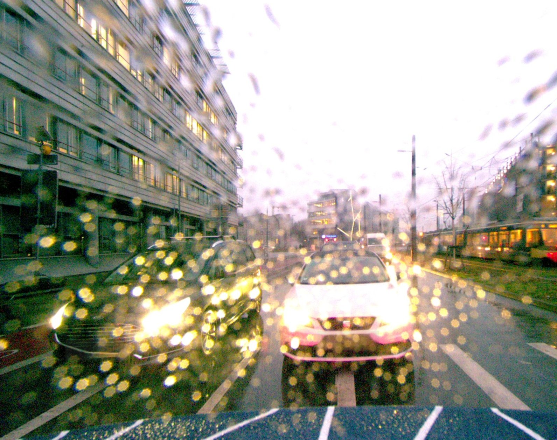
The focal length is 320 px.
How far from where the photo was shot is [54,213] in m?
12.3

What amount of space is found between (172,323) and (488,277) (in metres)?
13.2

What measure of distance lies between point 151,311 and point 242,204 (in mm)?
50971

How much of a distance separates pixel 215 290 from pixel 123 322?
4.91ft

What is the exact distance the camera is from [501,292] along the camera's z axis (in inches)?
329

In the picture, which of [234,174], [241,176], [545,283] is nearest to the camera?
[545,283]

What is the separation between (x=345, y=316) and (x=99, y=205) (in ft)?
66.8

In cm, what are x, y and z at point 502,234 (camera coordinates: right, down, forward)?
(1756, 109, 2236)

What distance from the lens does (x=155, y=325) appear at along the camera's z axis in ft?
13.1

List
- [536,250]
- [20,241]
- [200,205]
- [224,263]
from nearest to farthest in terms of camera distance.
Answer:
[224,263] → [20,241] → [536,250] → [200,205]

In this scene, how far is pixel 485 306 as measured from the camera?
7.05m

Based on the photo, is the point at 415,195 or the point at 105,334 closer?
the point at 105,334

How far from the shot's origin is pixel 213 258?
5.70 m

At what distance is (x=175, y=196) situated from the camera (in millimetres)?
28034

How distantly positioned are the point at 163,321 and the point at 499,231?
26595 mm

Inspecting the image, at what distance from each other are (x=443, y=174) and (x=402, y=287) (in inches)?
507

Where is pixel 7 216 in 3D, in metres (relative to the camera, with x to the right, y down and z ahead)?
(-11.01, -0.03, 15.51)

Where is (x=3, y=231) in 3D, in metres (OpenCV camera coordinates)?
(-10.98, 0.61, 15.19)

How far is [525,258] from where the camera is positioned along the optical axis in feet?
62.2

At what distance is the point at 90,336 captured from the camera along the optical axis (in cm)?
384

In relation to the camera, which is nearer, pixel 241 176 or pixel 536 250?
pixel 536 250

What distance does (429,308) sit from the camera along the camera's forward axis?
726 centimetres
